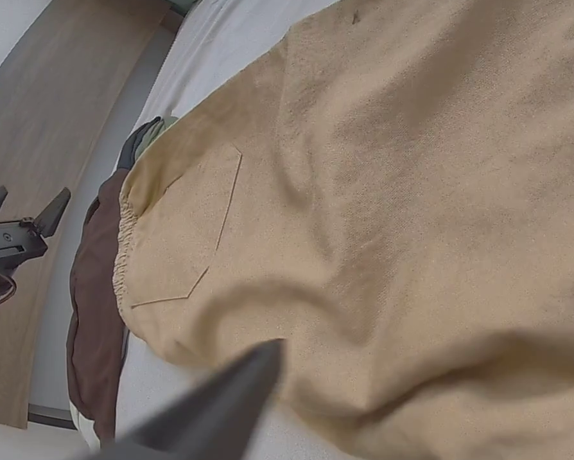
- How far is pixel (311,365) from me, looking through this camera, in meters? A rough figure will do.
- 0.11 m
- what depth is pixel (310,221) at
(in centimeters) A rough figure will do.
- 14 cm
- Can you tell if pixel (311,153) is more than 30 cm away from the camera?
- no
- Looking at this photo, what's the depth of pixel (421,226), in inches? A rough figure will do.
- 4 in
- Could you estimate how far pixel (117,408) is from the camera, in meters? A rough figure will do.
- 0.41 m
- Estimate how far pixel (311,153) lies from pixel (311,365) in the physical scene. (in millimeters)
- 96 mm
